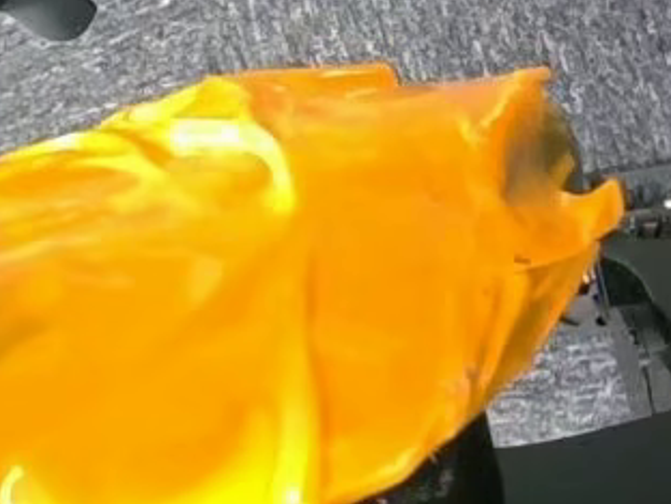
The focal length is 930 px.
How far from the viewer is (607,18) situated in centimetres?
67.3

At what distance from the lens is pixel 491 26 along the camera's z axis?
711 millimetres

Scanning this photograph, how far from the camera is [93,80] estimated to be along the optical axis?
2.985ft

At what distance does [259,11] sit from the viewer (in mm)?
803
